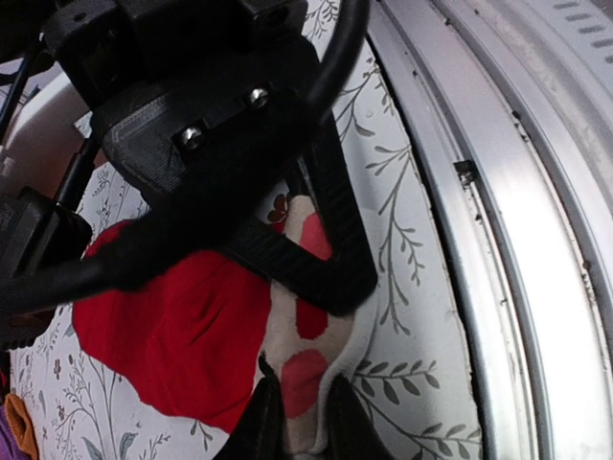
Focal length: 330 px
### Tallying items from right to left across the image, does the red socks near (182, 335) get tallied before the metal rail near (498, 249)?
no

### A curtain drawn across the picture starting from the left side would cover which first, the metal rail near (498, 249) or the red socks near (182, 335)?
the red socks

